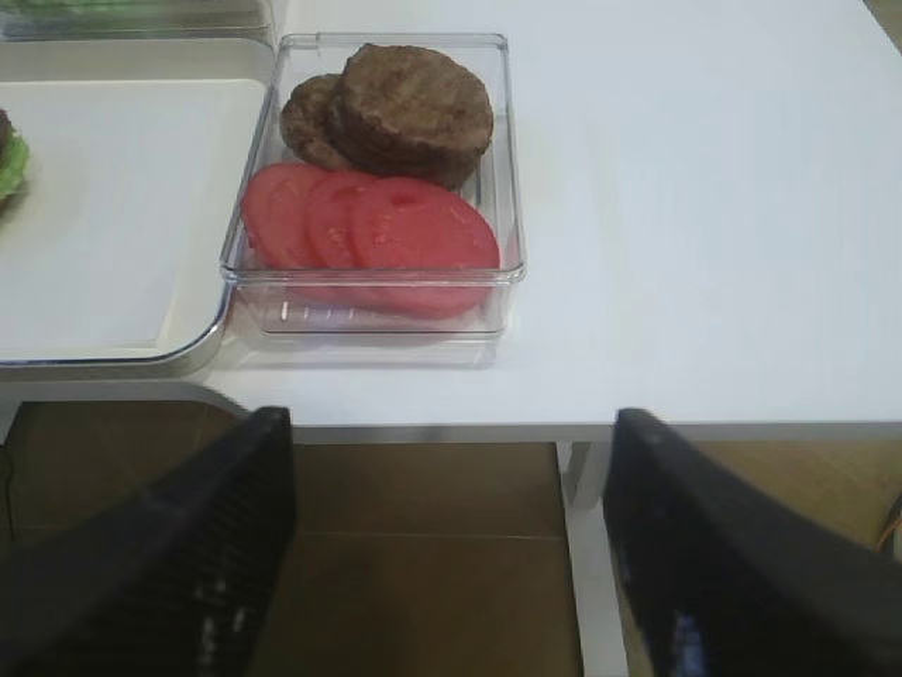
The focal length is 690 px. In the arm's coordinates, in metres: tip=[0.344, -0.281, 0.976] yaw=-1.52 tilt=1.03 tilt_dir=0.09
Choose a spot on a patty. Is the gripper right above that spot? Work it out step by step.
Patty: pixel (302, 120)
Going straight down, the gripper lands at: (477, 657)
Gap right in the image ≈ -0.089 m
Gap up in the image ≈ 0.257 m
Image right, in the arm's axes = (cos(yaw), sin(yaw)) = (cos(-1.52), sin(-1.52)) = (0.051, -0.999)
Image up, in the arm's axes = (-sin(yaw), cos(yaw)) = (0.999, 0.051)
Move = gap right × image right + gap up × image up = -0.089 × (0.051, -0.999) + 0.257 × (0.999, 0.051) = (0.252, 0.102) m
Goal = tip + move = (0.344, -0.281) + (0.252, 0.102) = (0.596, -0.179) m
Length of the move = √(0.252² + 0.102²) = 0.272 m
Lined up (within 0.02 m)? 0.272 ≥ 0.02, so no
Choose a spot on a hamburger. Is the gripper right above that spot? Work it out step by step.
Hamburger: pixel (14, 148)
Going straight down, the gripper lands at: (477, 657)
Gap right in the image ≈ -0.248 m
Gap up in the image ≈ 0.249 m
Image right, in the arm's axes = (cos(yaw), sin(yaw)) = (cos(-1.52), sin(-1.52)) = (0.051, -0.999)
Image up, in the arm's axes = (-sin(yaw), cos(yaw)) = (0.999, 0.051)
Move = gap right × image right + gap up × image up = -0.248 × (0.051, -0.999) + 0.249 × (0.999, 0.051) = (0.236, 0.260) m
Goal = tip + move = (0.344, -0.281) + (0.236, 0.260) = (0.580, -0.021) m
Length of the move = √(0.236² + 0.260²) = 0.351 m
Lined up (within 0.02 m)? 0.351 ≥ 0.02, so no
